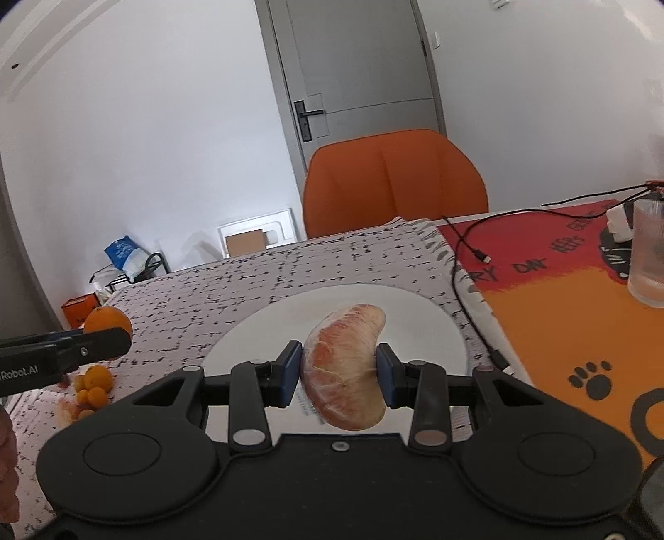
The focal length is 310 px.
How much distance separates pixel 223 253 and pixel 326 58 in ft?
4.249

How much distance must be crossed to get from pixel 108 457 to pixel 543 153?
106.9 centimetres

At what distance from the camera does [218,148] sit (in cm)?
157.3

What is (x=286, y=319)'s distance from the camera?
0.289 m

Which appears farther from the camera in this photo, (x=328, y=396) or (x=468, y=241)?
(x=468, y=241)

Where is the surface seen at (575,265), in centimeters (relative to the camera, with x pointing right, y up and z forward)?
(29.8, 1.2, 31.2)

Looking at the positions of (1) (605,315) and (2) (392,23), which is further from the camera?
(2) (392,23)

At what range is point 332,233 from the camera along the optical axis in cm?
72.5

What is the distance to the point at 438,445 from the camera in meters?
0.053

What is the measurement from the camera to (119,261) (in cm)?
160.7

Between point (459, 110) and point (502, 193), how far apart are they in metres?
0.508

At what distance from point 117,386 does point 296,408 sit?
0.777 ft

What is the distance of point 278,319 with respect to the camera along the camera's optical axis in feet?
0.947

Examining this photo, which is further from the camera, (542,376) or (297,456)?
(542,376)

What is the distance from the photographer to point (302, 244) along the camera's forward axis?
537 mm

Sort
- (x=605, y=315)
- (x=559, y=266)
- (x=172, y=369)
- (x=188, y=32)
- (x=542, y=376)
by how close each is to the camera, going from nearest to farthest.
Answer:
(x=542, y=376) < (x=605, y=315) < (x=172, y=369) < (x=559, y=266) < (x=188, y=32)

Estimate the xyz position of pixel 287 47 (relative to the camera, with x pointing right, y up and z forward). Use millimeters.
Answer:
(-291, 1229, 1328)

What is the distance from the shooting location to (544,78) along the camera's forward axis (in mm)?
605

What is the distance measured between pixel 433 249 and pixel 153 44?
2040 mm

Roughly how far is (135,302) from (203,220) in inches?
55.19

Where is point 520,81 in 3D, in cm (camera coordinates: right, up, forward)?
(57.8, 62.2, 72.8)

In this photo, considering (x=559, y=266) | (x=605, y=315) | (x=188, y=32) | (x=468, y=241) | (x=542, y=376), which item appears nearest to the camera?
(x=542, y=376)

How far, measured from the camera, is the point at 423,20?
123.8 cm
